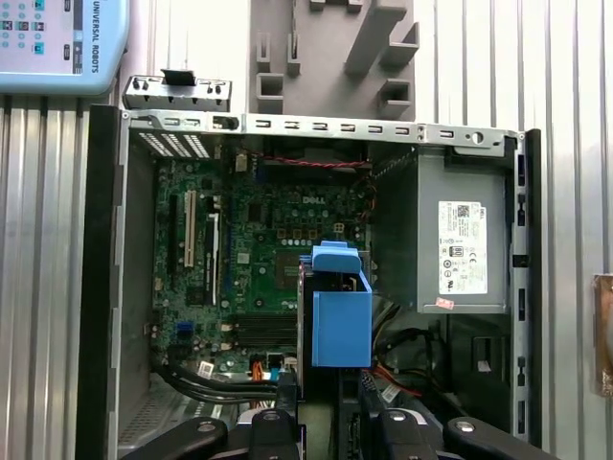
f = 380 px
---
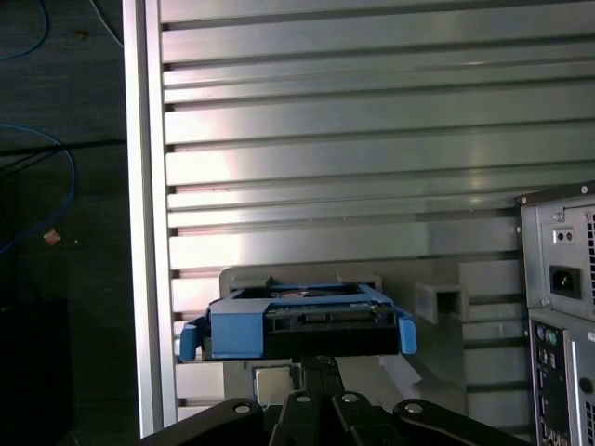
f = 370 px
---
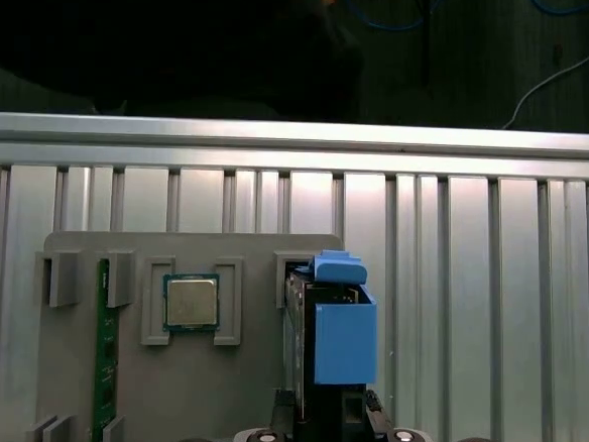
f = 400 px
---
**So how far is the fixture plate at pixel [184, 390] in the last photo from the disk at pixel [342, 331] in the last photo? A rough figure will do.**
18 cm

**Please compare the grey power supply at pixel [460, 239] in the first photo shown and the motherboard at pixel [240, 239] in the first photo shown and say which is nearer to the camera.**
the grey power supply

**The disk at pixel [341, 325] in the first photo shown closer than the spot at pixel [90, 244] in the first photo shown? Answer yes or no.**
yes

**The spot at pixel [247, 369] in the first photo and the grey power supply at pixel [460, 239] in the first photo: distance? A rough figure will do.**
27 cm

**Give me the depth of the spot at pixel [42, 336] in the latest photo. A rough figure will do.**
27 cm

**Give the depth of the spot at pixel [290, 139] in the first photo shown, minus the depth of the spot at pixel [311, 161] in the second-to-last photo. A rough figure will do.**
-4 cm

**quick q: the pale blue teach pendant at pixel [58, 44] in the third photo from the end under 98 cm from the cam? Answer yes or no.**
yes

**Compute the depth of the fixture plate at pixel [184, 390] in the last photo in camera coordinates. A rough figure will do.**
27 cm

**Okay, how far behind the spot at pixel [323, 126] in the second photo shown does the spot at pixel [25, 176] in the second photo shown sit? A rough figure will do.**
81 cm

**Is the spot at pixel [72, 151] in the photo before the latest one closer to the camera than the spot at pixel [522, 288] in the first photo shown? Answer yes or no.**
no

